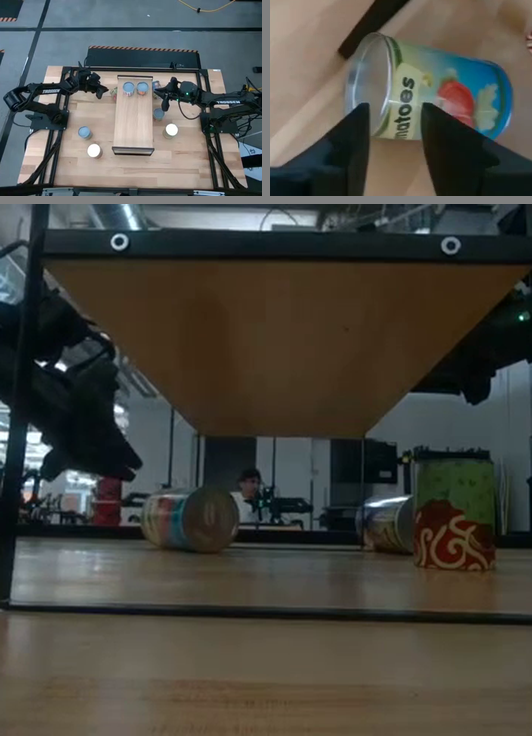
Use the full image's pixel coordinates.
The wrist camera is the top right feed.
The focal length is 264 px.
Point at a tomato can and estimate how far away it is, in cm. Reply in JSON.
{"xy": [434, 94], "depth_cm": 14.3}
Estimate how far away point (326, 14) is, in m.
0.230
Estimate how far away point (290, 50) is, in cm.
19.9
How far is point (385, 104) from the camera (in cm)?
13.5
